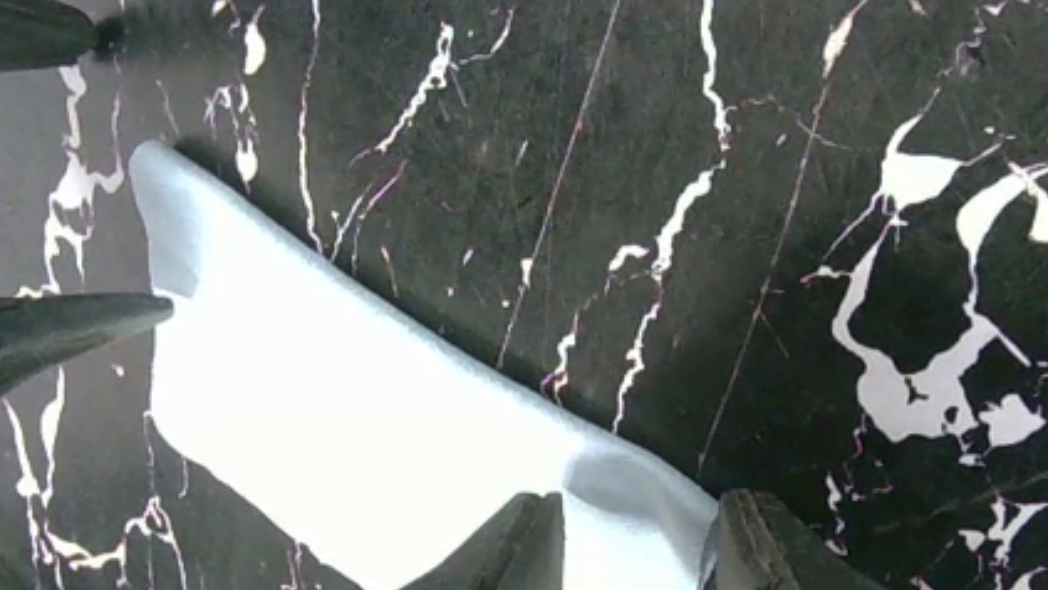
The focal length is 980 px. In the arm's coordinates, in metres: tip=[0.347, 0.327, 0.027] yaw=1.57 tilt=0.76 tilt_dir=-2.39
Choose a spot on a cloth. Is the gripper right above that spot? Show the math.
Cloth: pixel (367, 435)
Going straight down, the gripper lands at: (651, 465)
Gap right in the picture ≈ -0.066 m
Gap up in the picture ≈ -0.010 m, after correcting for the viewing angle (in raw pixels, the point is above the landing spot)
Picture right, in the arm's axes = (cos(yaw), sin(yaw)) = (cos(1.57), sin(1.57)) = (0.001, 1.000)
Picture up, in the arm's axes = (-sin(yaw), cos(yaw)) = (-1.000, 0.001)
Move = gap right × picture right + gap up × picture up = -0.066 × (0.001, 1.000) + (-0.010) × (-1.000, 0.001) = (0.010, -0.066) m
Goal = tip + move = (0.347, 0.327) + (0.010, -0.066) = (0.357, 0.261) m
Length of the move = √(0.010² + (-0.066)²) = 0.067 m
Lined up (within 0.02 m)? 0.067 ≥ 0.02, so no
